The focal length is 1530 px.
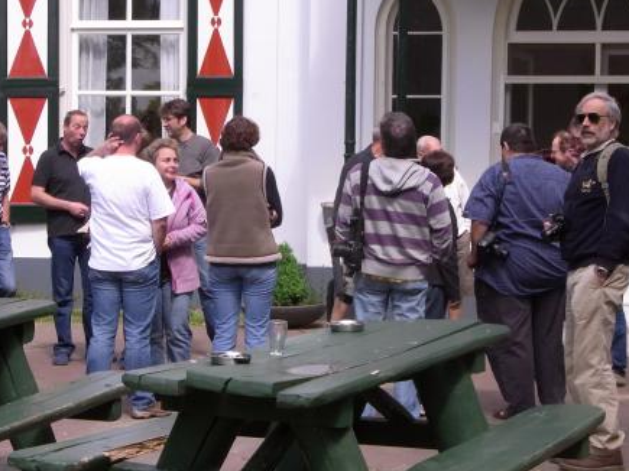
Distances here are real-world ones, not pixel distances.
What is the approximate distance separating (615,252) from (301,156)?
6.25 m

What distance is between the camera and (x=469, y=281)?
8417 millimetres

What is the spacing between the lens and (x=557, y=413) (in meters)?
5.58

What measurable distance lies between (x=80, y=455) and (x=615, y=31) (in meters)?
8.54

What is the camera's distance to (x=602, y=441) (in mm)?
6790

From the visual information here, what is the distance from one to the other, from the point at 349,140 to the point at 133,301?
14.0 ft

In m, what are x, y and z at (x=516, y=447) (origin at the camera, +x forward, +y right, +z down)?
(5.02, 0.66, 0.69)

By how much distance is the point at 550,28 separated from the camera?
12418 millimetres

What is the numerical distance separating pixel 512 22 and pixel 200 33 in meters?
2.56

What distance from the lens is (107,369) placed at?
7899mm

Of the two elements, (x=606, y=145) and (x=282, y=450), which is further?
(x=606, y=145)

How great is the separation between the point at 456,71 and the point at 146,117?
261cm

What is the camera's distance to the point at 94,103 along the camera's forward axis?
13.0 meters

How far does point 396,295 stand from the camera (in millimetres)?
7365

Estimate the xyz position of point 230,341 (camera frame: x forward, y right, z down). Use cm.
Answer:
(815, -45, 57)

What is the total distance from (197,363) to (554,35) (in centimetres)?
813

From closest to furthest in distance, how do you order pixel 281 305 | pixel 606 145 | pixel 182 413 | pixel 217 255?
pixel 182 413 < pixel 606 145 < pixel 217 255 < pixel 281 305

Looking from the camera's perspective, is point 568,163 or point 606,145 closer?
point 606,145

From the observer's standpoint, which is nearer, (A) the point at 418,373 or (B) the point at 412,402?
(A) the point at 418,373

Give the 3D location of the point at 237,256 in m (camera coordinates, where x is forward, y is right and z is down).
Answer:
(7.99, -0.40, 0.11)

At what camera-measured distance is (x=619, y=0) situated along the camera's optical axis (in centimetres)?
1232

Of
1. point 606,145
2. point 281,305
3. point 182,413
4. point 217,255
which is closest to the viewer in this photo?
point 182,413

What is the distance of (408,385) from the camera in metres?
7.56
